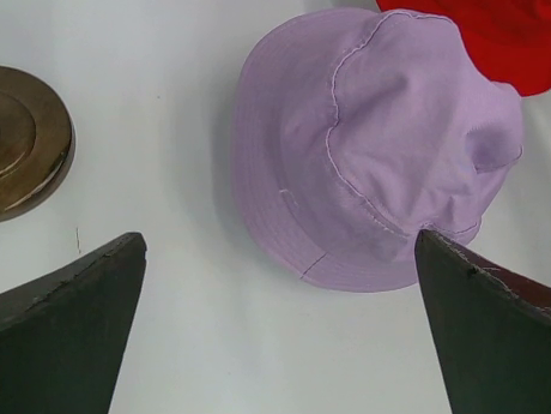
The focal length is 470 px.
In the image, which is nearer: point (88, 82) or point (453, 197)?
point (453, 197)

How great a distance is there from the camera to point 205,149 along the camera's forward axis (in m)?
0.482

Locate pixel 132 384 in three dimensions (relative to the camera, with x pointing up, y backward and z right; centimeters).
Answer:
(-14.9, -40.2, -12.1)

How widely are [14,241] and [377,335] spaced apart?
0.345 meters

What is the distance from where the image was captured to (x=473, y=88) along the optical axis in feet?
0.831

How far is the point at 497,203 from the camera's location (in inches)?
20.78

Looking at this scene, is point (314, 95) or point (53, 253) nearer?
point (314, 95)

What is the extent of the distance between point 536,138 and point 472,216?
360 mm

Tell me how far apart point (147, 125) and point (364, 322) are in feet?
0.960

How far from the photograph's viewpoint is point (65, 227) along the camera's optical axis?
432 mm

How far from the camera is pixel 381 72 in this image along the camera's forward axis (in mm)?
261

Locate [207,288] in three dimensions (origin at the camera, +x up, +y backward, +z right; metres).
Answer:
(-0.075, -0.438, -0.063)

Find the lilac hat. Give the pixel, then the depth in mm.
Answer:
(376,147), 263 mm

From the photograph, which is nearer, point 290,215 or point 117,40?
point 290,215

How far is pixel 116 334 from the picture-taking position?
0.127 meters

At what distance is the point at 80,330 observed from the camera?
105 mm

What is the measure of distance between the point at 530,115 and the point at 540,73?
13.3 cm

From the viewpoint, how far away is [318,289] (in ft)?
1.497
